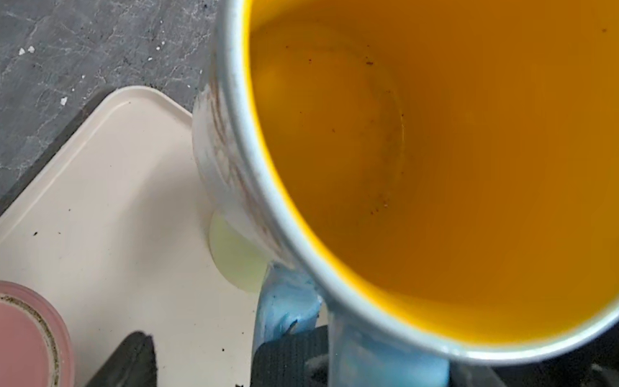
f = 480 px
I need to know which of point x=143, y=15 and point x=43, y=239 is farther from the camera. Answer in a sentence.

From the camera's viewpoint, the farther of point x=143, y=15 and point x=43, y=239 is point x=143, y=15.

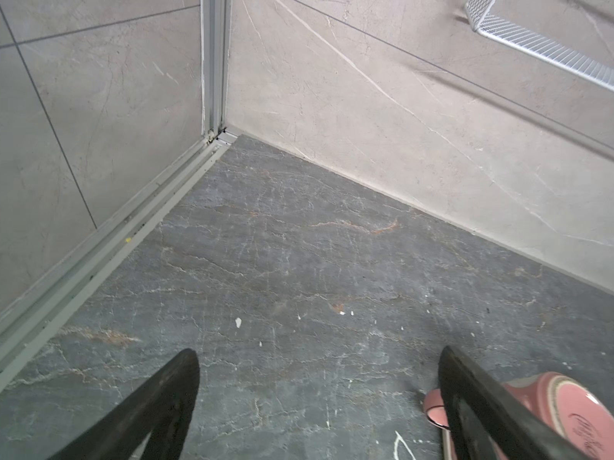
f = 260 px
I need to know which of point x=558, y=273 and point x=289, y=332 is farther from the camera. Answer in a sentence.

From the camera's viewpoint, the farther of point x=558, y=273 and point x=289, y=332 is point x=558, y=273.

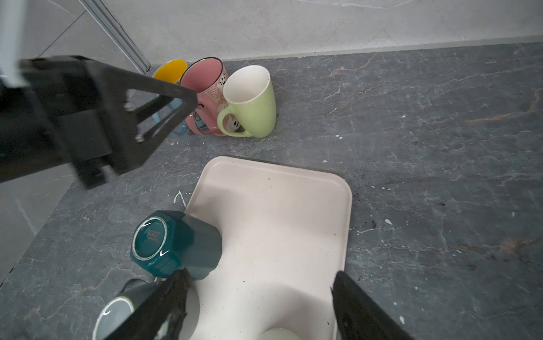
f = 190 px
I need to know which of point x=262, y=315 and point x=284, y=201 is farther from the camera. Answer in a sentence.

From the camera's viewpoint, the farther of point x=262, y=315 and point x=284, y=201 is point x=284, y=201.

